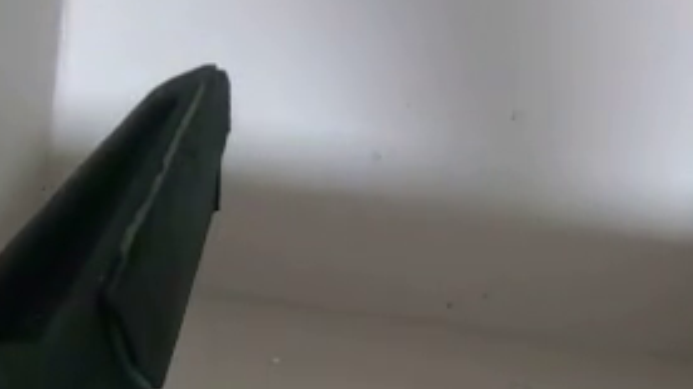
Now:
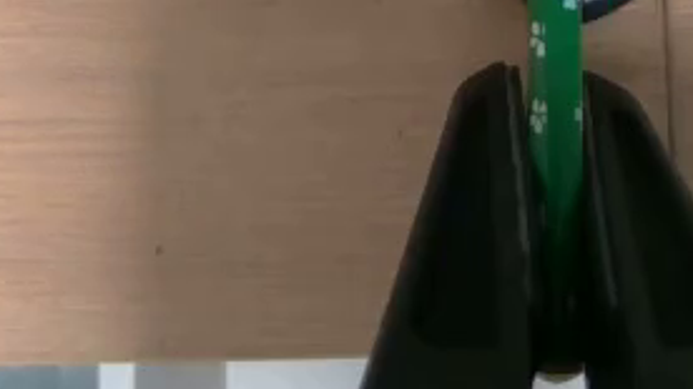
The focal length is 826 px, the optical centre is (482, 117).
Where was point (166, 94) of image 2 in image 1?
out of view
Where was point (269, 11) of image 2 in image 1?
out of view
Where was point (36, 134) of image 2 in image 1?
out of view
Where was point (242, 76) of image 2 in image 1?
out of view
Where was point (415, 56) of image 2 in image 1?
out of view
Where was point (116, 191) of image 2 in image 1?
out of view
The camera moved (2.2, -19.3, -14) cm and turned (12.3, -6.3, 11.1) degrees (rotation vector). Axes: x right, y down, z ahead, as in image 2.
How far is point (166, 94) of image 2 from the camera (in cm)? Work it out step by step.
Same point in image 1: out of view, so can't triangulate
Estimated depth ≈ 15.0 cm
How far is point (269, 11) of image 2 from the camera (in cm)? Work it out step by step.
Same point in image 1: out of view, so can't triangulate
Estimated depth ≈ 15.3 cm
